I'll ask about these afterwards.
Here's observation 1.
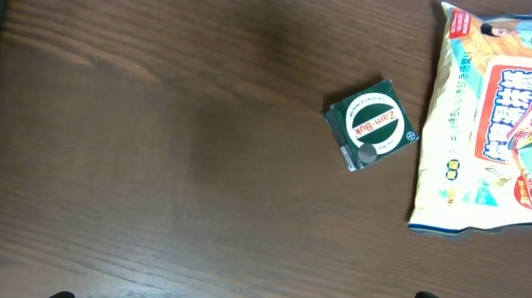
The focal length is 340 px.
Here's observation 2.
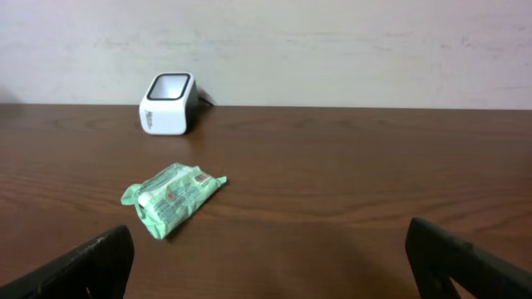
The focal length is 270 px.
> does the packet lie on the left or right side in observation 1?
right
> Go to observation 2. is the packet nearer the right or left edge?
left
